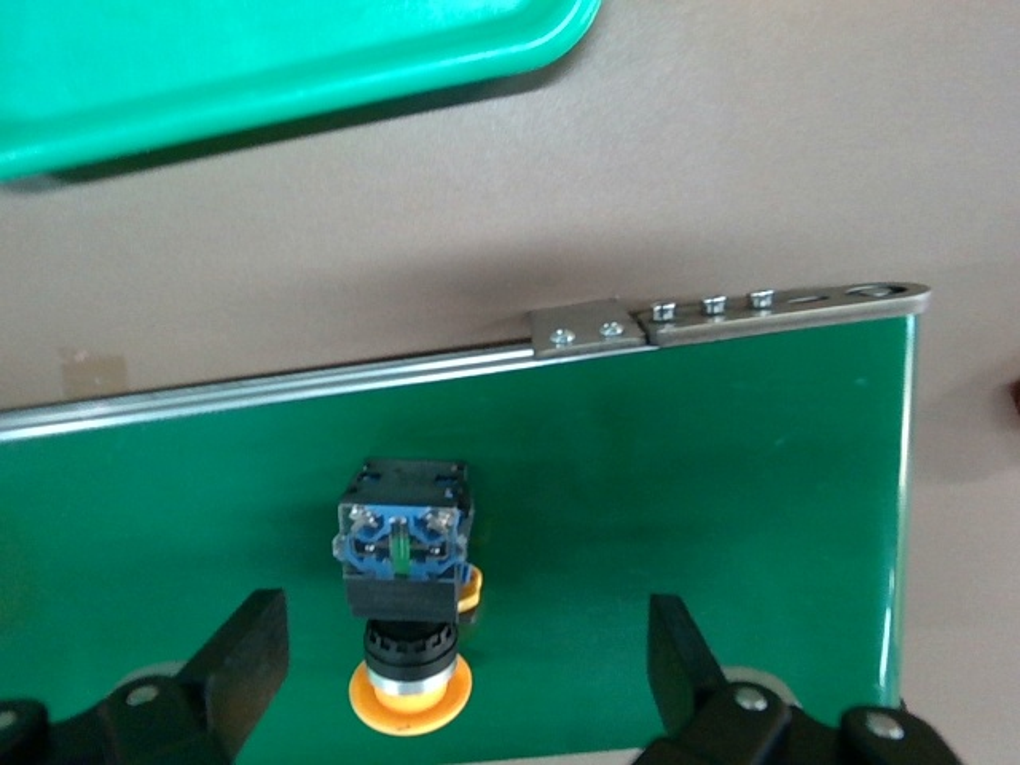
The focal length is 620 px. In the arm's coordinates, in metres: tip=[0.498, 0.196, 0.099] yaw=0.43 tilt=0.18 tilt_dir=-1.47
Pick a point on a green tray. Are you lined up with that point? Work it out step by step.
Green tray: pixel (104, 78)
Going straight down, the gripper lands at: (485, 538)
Gap right in the picture: about -0.143 m
Gap up in the picture: about 0.150 m
Picture right, in the arm's axes = (cos(yaw), sin(yaw)) = (cos(0.43), sin(0.43)) = (0.909, 0.417)
Picture up, in the arm's axes = (-sin(yaw), cos(yaw)) = (-0.417, 0.909)
Move = gap right * picture right + gap up * picture up = -0.143 * (0.909, 0.417) + 0.150 * (-0.417, 0.909) = (-0.193, 0.077) m
Goal = tip + move = (0.498, 0.196) + (-0.193, 0.077) = (0.305, 0.273) m
Distance to move = sqrt((-0.193)^2 + 0.077^2) = 0.208 m
Lined up (within 0.02 m)? 0.208 >= 0.02, so no
